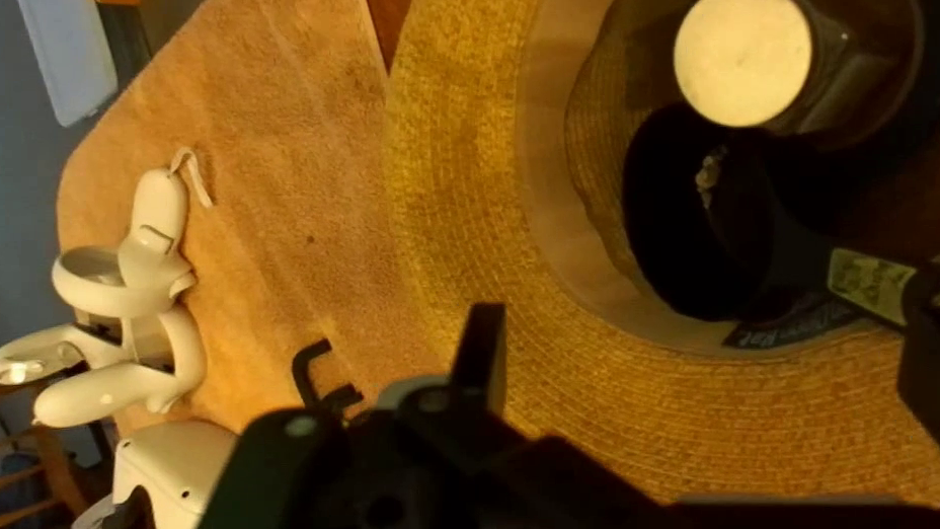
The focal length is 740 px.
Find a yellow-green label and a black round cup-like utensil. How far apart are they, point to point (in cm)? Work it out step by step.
Yellow-green label: pixel (869, 285), depth ≈ 20.9 cm
Black round cup-like utensil: pixel (682, 228), depth ≈ 32.0 cm
Difference across the image ≈ 4.0 cm
Depth difference = 32.0 − 20.9 = 11.1 cm
Straight-line distance = √(difference across the image² + depth difference²) = √(4.0² + 11.1²) = 11.8 cm
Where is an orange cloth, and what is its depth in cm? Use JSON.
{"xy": [283, 147], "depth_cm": 53.8}
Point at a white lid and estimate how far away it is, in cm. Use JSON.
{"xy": [742, 55], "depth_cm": 22.0}
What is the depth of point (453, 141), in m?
0.301
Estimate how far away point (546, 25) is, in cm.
28.5
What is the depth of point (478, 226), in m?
0.298
